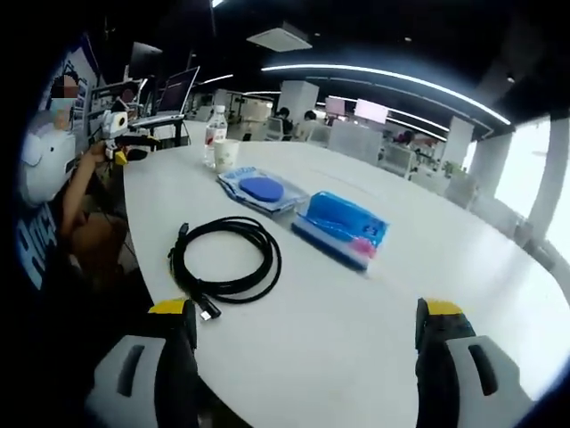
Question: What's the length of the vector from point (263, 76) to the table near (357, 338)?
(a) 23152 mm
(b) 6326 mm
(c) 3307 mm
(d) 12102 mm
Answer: b

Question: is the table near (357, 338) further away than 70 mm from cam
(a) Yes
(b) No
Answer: a

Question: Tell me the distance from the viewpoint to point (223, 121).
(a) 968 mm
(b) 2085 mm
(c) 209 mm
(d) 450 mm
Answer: d

